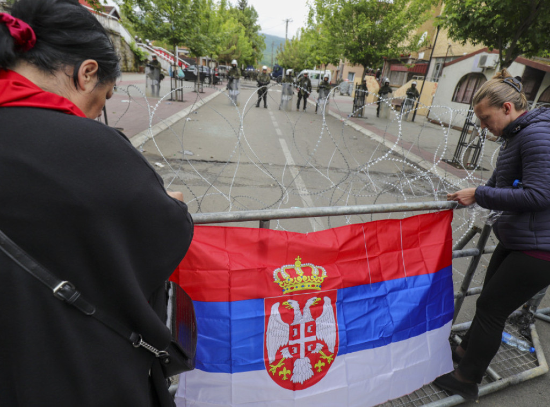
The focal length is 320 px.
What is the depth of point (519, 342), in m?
2.713
